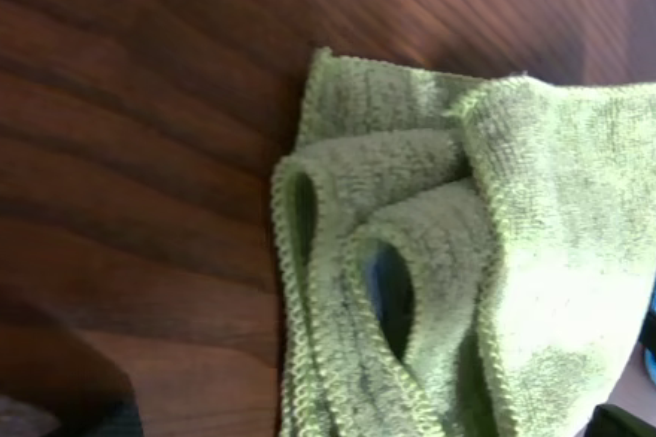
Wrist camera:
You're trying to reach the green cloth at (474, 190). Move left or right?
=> right
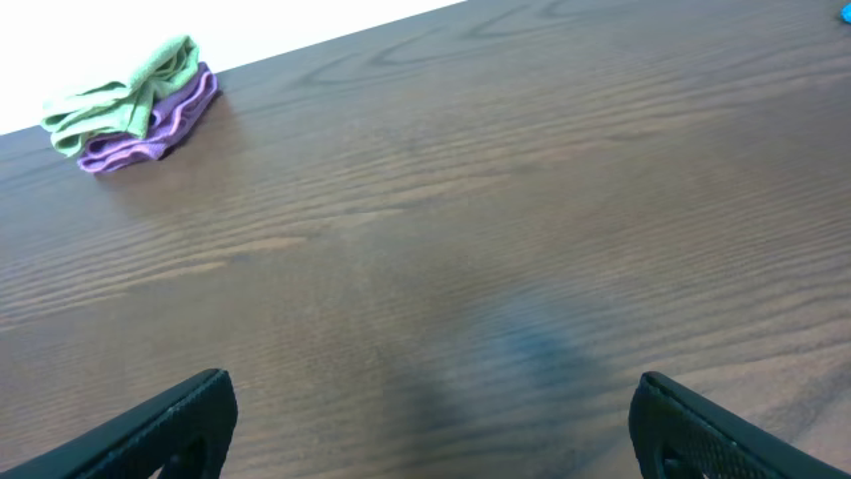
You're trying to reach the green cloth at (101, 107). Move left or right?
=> left
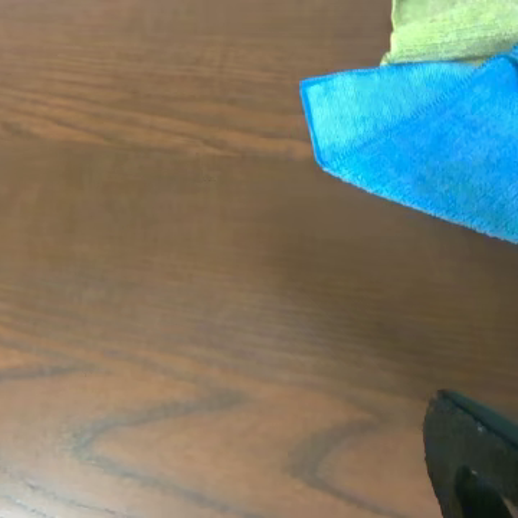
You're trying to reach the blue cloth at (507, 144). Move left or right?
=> right
